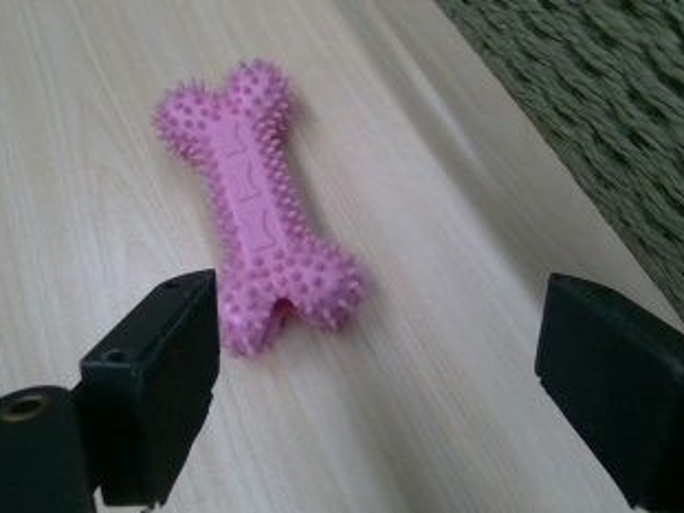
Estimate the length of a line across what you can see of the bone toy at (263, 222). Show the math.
Physical span ~ 9.5 cm
Endpoints: (220, 85), (291, 312)
Apparent span = sqrt((291 - 220)**2 + (312 - 85)**2) = 238 px
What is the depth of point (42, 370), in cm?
18.6
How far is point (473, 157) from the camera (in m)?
0.200
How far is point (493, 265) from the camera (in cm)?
18.3
